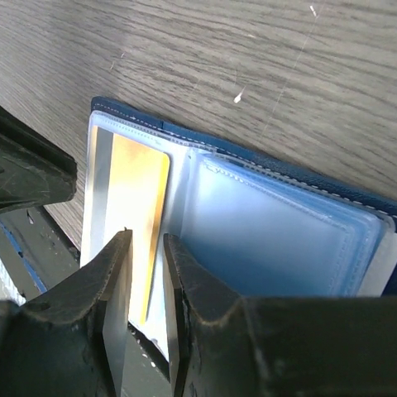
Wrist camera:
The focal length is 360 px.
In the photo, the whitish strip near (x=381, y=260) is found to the right of the gripper.
